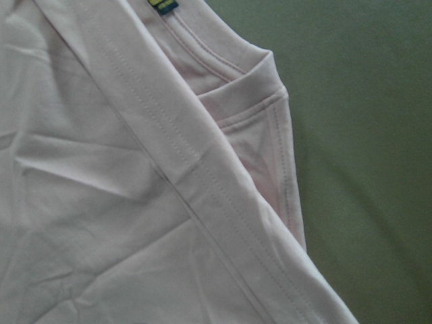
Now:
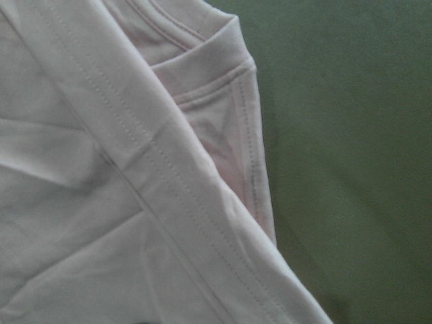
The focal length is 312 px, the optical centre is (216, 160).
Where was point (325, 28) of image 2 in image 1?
[349, 58]
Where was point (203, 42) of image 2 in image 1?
[243, 75]
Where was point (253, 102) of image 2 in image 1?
[285, 125]
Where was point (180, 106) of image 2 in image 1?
[223, 129]
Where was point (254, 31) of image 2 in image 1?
[285, 63]
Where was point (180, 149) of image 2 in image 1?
[223, 166]
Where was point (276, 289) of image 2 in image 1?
[306, 287]
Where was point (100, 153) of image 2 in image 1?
[155, 170]
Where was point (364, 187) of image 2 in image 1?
[385, 199]
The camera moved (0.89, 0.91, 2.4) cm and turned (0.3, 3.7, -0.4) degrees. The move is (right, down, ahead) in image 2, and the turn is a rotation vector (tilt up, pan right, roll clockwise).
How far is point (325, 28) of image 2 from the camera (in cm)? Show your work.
Same point in image 1: (349, 58)
Lens distortion: small
With the camera's turn undone = (349, 58) rotated by (-0.3, -3.7, 0.4) degrees = (326, 63)
Parallax in y = 63 − 28 = 35 px
Pixels from centre = 63 − 160 = -97 px
Depth = (focal length × move down − pixels from centre × move ahead) / parallax = (312 × 0.91 − (-97) × 2.4) / 35 = (283.92 − (-232.8)) / 35 = 516.72 / 35 = 14.8 cm
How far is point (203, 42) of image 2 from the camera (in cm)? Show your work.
Same point in image 1: (243, 75)
Lens distortion: small
With the camera's turn undone = (243, 75) rotated by (-0.3, -3.7, 0.4) degrees = (223, 77)
Parallax in y = 77 − 42 = 35 px
Pixels from centre = 77 − 160 = -83 px
Depth = (focal length × move down − pixels from centre × move ahead) / parallax = (312 × 0.91 − (-83) × 2.4) / 35 = (283.92 − (-199.2)) / 35 = 483.12 / 35 = 13.8 cm
